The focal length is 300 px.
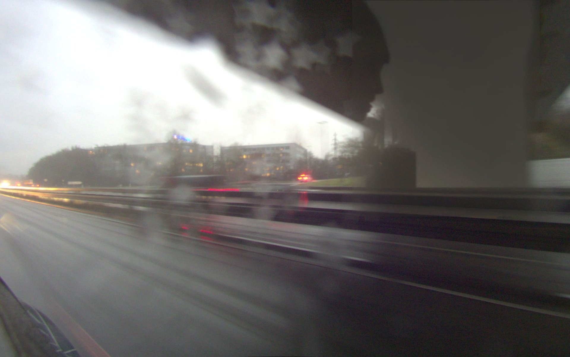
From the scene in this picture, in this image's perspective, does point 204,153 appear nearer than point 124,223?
No

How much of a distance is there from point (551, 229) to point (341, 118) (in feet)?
60.8

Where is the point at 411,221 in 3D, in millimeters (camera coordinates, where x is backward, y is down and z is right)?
(-5333, 767, 2347)

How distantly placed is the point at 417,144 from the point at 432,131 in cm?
168

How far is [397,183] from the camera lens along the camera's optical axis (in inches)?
764

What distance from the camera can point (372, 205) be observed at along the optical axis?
6.08m

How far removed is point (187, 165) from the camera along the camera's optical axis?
7315 centimetres

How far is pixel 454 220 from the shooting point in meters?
5.32

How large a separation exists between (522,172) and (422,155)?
18.7m

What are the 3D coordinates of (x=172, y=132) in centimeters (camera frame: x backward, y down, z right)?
(-7792, -1154, -2851)

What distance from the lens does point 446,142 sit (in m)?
31.7

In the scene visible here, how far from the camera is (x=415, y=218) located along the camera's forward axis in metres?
5.77

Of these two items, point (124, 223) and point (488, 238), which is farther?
point (124, 223)

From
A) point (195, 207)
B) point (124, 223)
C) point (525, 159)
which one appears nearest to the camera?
point (195, 207)

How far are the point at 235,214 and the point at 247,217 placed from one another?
1.57 ft

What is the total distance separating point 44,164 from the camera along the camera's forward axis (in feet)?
12.5

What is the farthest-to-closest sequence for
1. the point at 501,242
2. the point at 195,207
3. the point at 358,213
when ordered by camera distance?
the point at 195,207
the point at 358,213
the point at 501,242

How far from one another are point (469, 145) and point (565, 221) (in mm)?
30186

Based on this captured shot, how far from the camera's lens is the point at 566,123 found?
95.3 ft

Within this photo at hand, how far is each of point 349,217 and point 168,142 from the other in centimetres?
7834

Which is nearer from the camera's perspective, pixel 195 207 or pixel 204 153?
pixel 195 207

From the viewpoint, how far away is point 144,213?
47.1 feet

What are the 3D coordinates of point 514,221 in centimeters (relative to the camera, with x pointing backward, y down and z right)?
(-493, 71, 389)
